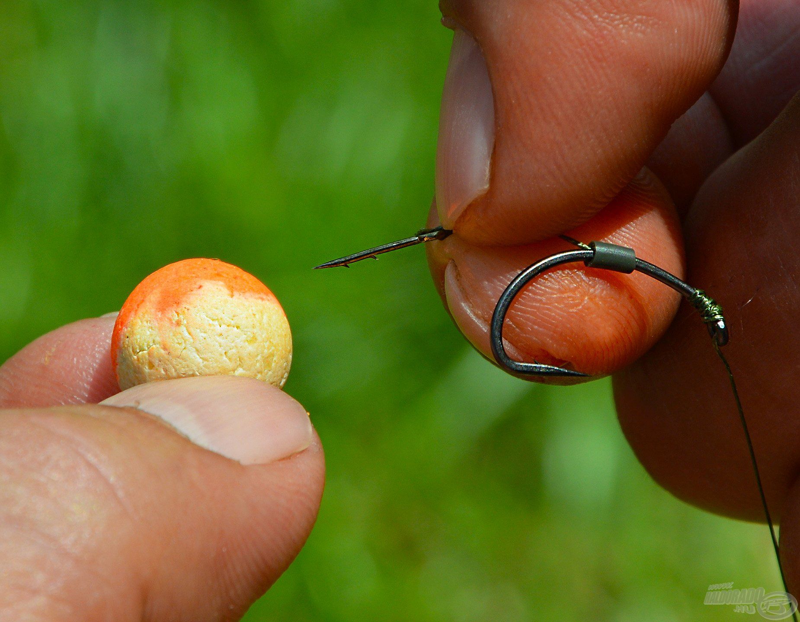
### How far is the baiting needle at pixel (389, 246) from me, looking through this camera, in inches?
3.8 inches.

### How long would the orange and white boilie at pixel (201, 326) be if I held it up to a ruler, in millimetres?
14 millimetres.

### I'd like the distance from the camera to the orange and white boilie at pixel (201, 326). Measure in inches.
3.5 inches.

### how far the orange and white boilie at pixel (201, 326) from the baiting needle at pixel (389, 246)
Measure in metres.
0.019 metres.

